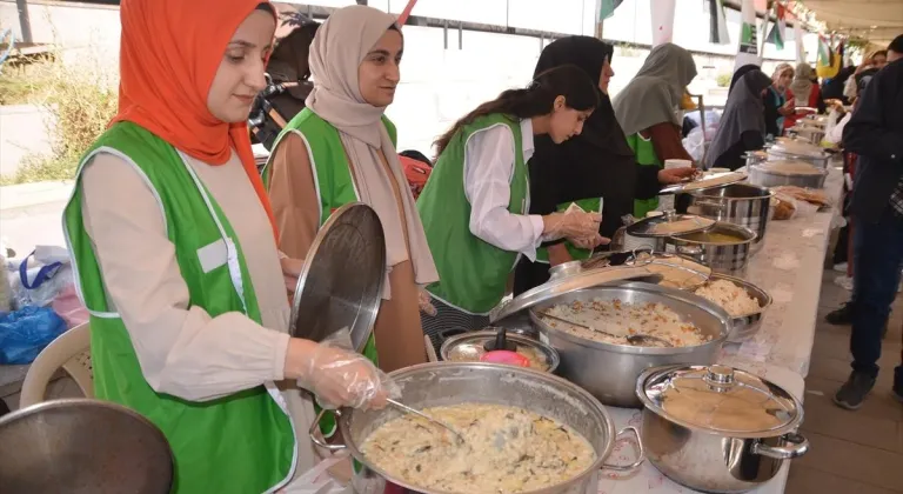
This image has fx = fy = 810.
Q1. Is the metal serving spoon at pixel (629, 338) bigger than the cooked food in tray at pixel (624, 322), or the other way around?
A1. the cooked food in tray

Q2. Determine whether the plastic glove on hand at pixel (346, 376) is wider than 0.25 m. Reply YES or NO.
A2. NO

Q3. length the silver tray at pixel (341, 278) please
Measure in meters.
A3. approx. 0.3 m

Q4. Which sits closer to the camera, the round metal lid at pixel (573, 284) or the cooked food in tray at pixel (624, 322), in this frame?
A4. the round metal lid

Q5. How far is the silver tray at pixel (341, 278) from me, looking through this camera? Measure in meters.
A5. approx. 1.7 m

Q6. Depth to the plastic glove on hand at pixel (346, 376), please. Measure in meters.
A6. approx. 1.4 m

